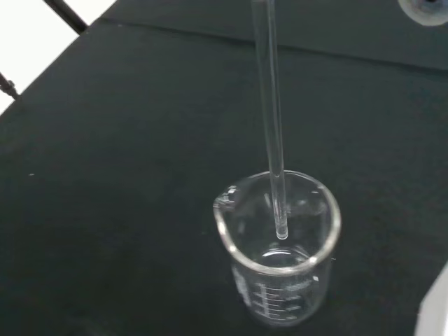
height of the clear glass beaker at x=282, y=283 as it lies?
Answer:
9.7 centimetres
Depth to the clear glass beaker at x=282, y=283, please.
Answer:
23.6 centimetres
